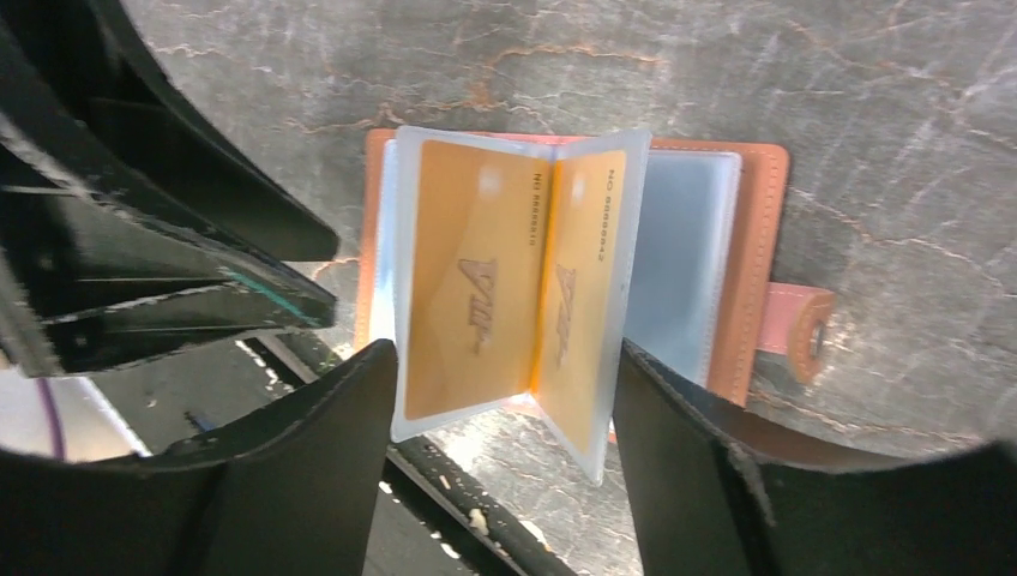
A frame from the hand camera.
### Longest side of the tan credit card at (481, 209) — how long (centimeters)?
7.9

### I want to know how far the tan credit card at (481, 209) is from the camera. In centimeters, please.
14.9

